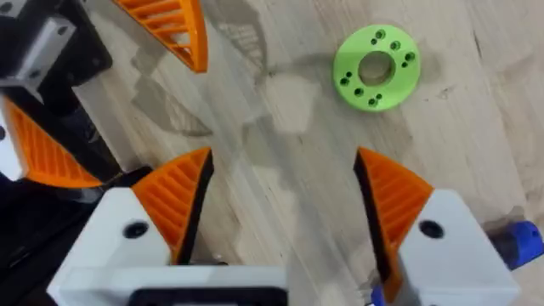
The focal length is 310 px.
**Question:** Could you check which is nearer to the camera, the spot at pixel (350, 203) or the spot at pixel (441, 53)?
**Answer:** spot at pixel (441, 53)

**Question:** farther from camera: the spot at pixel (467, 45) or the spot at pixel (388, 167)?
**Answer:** spot at pixel (467, 45)

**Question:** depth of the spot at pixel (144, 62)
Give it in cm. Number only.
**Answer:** 37.6

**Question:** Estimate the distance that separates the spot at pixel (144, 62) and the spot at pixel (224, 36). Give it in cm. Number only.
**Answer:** 10.6

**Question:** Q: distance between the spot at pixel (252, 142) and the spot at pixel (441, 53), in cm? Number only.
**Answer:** 23.2

